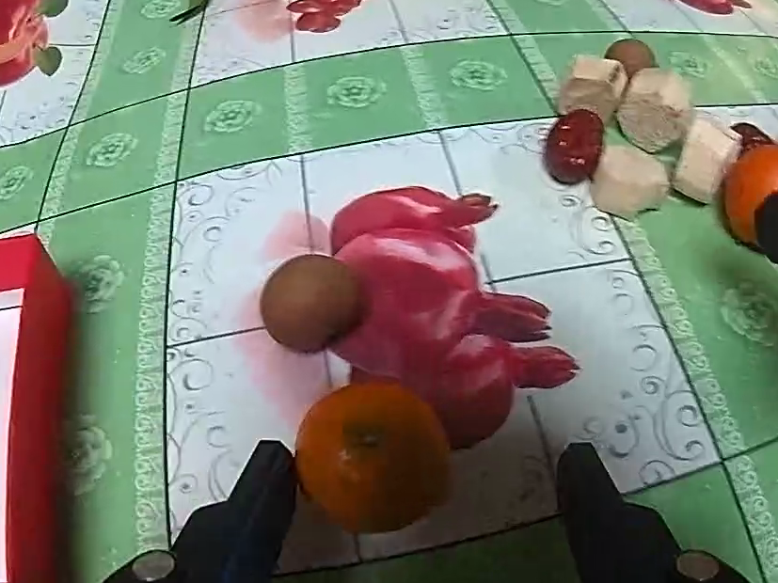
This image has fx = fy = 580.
If this were one lens of a stereo pair, which would show the larger disparity between left and right images: the orange at column 373, row 446 or the kiwi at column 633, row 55?
the orange

To crop away whatever lies beyond the kiwi, on the side opposite the orange at column 373, row 446, which edge of the image would you trim, left or right?
right

If the image were cropped to keep only x >= width / 2, would the kiwi be cut out?
no

With only the camera's flash as light, would the kiwi receive less flash light than the orange at column 373, row 446?
yes

